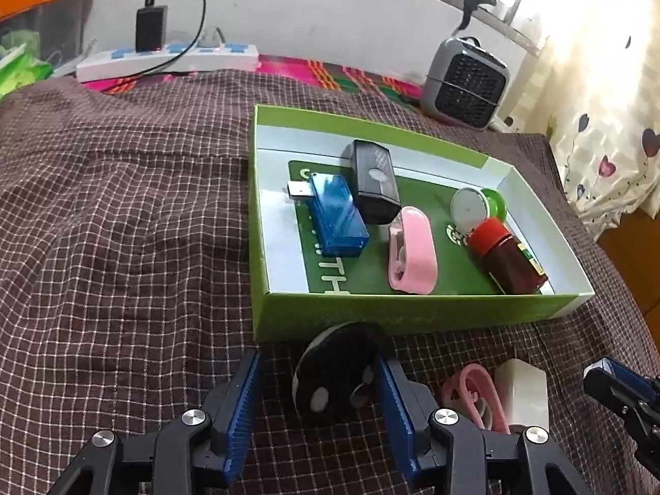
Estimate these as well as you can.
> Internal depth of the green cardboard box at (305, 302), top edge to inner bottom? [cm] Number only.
3.6
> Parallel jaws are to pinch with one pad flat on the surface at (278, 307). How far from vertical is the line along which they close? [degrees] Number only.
90
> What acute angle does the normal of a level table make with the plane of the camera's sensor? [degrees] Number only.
45
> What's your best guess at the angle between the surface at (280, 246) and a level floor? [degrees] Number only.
2
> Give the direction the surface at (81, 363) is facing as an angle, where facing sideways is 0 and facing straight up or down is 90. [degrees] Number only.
90
